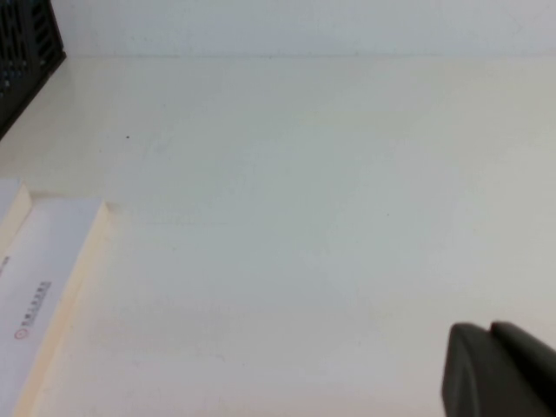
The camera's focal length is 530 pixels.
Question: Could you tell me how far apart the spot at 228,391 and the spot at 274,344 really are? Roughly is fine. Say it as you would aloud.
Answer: Four centimetres.

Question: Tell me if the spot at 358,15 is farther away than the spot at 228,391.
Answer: Yep.

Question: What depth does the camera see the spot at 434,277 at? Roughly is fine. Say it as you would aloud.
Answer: Thirty-three centimetres.

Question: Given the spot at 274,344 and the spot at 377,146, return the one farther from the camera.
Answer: The spot at 377,146.

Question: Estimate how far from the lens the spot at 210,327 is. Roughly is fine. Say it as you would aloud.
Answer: Thirty-one centimetres.

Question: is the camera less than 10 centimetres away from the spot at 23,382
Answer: Nope.

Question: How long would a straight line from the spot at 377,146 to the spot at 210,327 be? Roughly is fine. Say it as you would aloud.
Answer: Twenty-two centimetres.

